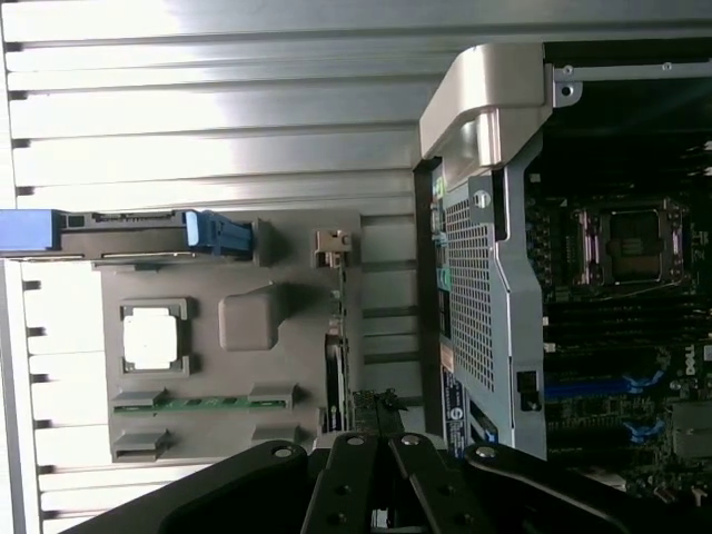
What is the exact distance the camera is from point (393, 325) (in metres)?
0.380

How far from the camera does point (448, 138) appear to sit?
0.876ft

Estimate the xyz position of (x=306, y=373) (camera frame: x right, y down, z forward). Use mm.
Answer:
(-41, 86, 374)

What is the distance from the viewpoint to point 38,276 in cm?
37.1

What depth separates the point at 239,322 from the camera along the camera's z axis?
23.0 centimetres

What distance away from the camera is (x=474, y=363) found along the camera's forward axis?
0.893 feet

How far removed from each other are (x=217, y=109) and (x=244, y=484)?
0.349m

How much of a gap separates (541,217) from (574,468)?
215mm

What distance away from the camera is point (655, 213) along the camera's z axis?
36.1 cm

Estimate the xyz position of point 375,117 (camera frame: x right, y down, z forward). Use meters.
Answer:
(0.017, -0.132, 0.374)

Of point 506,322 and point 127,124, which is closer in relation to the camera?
point 506,322

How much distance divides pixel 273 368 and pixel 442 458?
0.291 meters

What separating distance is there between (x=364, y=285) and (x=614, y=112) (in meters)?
0.222

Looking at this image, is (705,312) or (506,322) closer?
(506,322)

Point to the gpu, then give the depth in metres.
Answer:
(335, 368), 0.297 metres

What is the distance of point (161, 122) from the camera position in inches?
14.60

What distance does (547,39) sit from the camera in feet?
1.225
